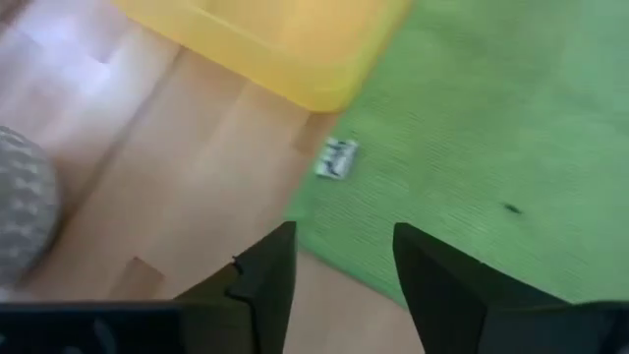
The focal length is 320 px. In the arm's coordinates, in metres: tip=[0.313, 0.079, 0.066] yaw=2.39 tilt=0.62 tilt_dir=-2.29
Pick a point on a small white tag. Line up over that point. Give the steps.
Small white tag: pixel (335, 156)
Going straight down, the gripper lands at: (339, 247)
Gap right in the image ≈ -0.001 m
Gap up in the image ≈ 0.050 m
Image right, in the arm's axes = (cos(yaw), sin(yaw)) = (cos(2.39), sin(2.39)) = (-0.731, 0.683)
Image up, in the arm's axes = (-sin(yaw), cos(yaw)) = (-0.683, -0.731)
Move = gap right · image right + gap up · image up = -0.001 · (-0.731, 0.683) + 0.050 · (-0.683, -0.731) = (-0.033, -0.037) m
New position = tip + move = (0.313, 0.079) + (-0.033, -0.037) = (0.280, 0.042) m
Distance to move = √((-0.033)² + (-0.037)²) = 0.050 m
Lined up already (within 0.02 m)? 0.050 ≥ 0.02, so no
